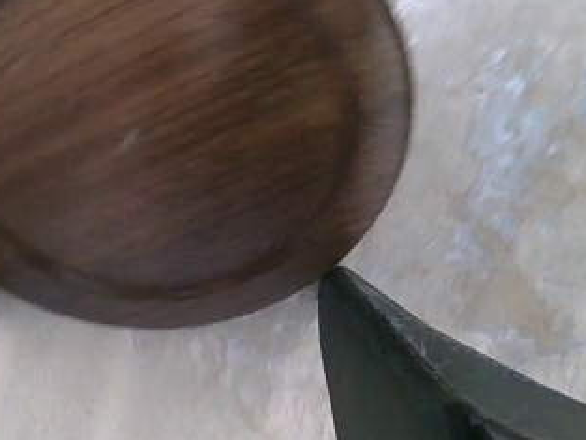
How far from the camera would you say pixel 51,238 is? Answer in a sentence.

Judging by eye, pixel 51,238 is 131 mm from the camera.

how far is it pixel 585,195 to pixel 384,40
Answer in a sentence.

A string stretched from pixel 585,195 to pixel 384,40 would measure 55 mm.

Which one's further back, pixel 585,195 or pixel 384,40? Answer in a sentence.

From the camera's viewpoint, the farther of pixel 585,195 and pixel 384,40 is pixel 585,195.

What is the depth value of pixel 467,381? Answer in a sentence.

The camera sees pixel 467,381 at a depth of 94 mm.

